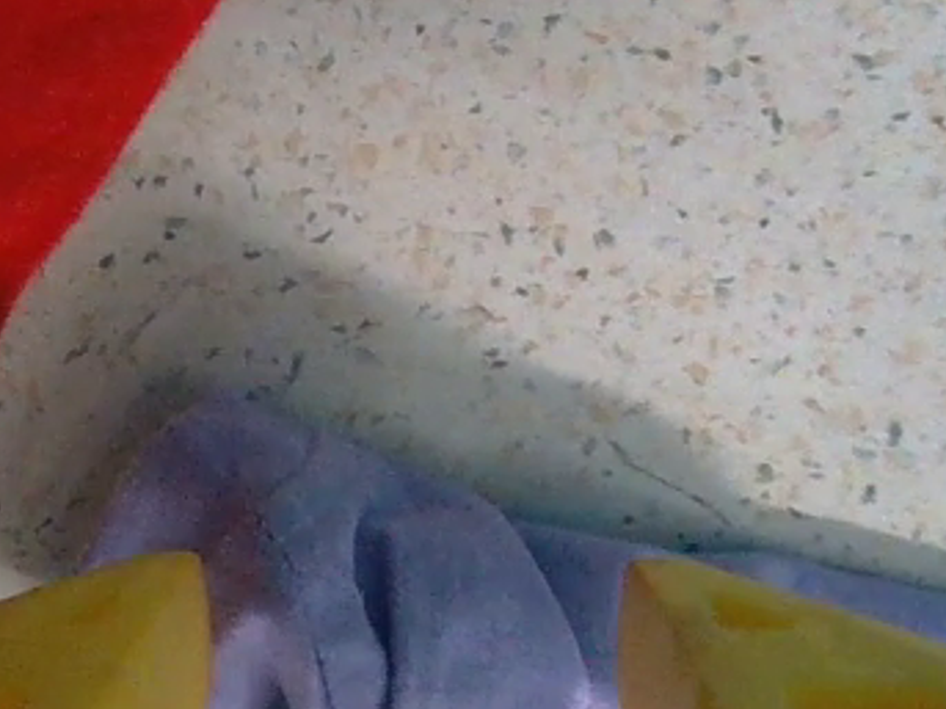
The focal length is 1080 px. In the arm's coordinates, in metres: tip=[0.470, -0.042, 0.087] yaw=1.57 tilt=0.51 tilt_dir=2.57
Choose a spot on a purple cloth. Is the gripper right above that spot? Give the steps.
Purple cloth: pixel (412, 707)
Going straight down, the gripper lands at: (322, 491)
Error right in the image ≈ 0.007 m
Error up in the image ≈ -0.021 m
Image right, in the arm's axes = (cos(yaw), sin(yaw)) = (cos(1.57), sin(1.57)) = (0.001, 1.000)
Image up, in the arm's axes = (-sin(yaw), cos(yaw)) = (-1.000, 0.001)
Move = error right · image right + error up · image up = 0.007 · (0.001, 1.000) + (-0.021) · (-1.000, 0.001) = (0.021, 0.007) m
Goal = tip + move = (0.470, -0.042) + (0.021, 0.007) = (0.491, -0.035) m
Length of the move = √(0.021² + 0.007²) = 0.022 m
Lined up (within 0.02 m)? 0.022 ≥ 0.02, so no
